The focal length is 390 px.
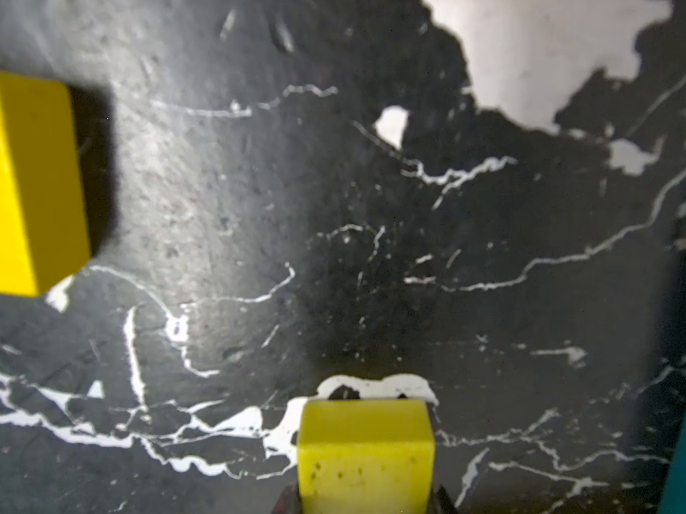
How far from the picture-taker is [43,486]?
0.099 m

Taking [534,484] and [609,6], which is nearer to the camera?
[609,6]

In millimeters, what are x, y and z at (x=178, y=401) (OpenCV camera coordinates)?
(-37, 31, 89)

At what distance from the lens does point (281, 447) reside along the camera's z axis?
94 mm

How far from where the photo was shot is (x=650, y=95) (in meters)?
0.065

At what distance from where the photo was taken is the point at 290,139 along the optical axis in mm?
68

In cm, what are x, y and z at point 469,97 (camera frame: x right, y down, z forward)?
(2.1, -2.5, 6.5)

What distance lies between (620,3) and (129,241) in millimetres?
91

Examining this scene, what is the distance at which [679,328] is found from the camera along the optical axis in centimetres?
8.1

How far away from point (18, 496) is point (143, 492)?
0.031 meters

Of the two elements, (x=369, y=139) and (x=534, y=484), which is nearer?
(x=369, y=139)

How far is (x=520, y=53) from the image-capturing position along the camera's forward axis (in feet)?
0.207

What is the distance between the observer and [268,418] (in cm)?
9.1

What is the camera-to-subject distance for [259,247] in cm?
7.5

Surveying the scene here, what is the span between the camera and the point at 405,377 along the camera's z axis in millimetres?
86

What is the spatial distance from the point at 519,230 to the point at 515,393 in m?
0.038

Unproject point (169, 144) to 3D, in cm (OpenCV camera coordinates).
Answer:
(-2.9, -1.7, 6.9)

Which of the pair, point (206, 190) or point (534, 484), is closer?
point (206, 190)

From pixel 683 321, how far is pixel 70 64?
0.411ft
